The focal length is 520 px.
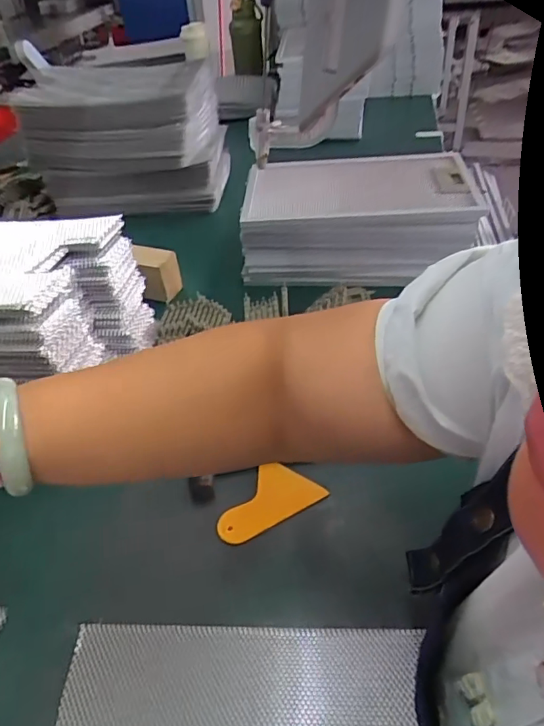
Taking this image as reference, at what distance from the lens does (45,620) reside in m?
0.451

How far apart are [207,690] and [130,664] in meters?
0.066

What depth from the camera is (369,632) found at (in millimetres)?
419

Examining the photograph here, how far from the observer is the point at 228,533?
0.494 metres

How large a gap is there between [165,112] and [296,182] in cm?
28.5

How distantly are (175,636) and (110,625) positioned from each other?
5.7 cm

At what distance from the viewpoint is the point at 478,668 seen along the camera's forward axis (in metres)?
0.265

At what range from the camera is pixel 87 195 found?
0.995 m

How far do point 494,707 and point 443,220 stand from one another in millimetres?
608

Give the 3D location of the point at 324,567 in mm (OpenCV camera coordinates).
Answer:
(48, 185, 468)

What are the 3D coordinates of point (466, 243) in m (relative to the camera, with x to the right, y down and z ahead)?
(0.279, -0.171, 0.740)

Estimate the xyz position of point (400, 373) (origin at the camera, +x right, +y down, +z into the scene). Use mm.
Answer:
(70, 6, 283)

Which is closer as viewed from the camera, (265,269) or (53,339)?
(53,339)

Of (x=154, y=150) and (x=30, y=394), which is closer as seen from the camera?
(x=30, y=394)

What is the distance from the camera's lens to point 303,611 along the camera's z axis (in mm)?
439

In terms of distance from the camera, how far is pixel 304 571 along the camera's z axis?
1.534ft

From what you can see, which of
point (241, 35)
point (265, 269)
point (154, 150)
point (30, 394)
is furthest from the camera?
point (241, 35)

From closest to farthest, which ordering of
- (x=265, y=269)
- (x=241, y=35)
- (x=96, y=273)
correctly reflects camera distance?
(x=96, y=273) < (x=265, y=269) < (x=241, y=35)

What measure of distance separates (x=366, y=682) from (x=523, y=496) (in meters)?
0.356

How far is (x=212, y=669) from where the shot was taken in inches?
16.36

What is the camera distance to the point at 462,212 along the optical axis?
70.4 centimetres

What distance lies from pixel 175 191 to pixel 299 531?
2.371 feet
